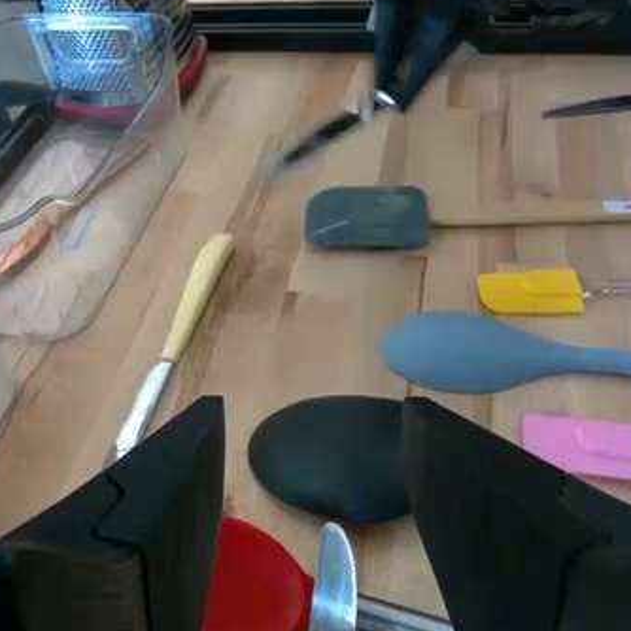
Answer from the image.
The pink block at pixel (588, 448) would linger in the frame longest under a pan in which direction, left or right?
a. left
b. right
b
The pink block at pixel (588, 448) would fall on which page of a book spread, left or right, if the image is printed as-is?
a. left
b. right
b
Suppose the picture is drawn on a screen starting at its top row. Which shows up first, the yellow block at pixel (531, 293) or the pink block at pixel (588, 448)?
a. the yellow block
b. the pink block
a
